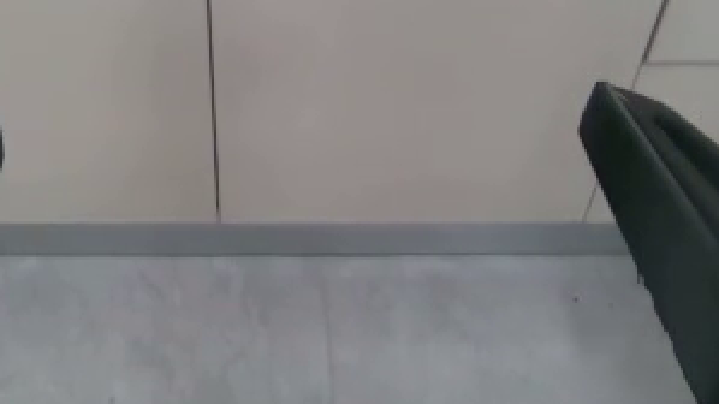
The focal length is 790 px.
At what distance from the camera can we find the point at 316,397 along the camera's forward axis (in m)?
0.904

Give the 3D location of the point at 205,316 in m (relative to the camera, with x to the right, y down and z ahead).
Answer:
(-0.193, 0.141, 0.965)

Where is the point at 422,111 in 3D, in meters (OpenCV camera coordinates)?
(0.062, -0.095, 0.831)

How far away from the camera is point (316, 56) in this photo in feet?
2.511

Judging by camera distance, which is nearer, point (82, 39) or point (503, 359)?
point (82, 39)

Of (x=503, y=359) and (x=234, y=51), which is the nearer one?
(x=234, y=51)

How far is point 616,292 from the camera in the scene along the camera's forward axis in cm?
104.5

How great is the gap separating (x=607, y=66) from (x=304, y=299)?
0.449 m

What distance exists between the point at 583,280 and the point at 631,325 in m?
0.080

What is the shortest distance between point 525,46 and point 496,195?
206 millimetres

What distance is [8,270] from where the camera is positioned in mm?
970

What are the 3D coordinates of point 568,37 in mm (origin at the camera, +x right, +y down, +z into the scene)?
(199, -161, 784)

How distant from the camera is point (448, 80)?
806 mm

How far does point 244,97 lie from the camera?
0.792m

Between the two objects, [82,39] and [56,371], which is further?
[56,371]

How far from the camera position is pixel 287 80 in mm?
783

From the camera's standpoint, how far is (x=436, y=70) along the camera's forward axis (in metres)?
0.794

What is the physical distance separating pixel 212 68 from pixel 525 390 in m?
0.510

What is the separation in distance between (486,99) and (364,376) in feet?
1.141

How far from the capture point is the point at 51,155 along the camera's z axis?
810mm

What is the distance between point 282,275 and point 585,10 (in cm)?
48.9
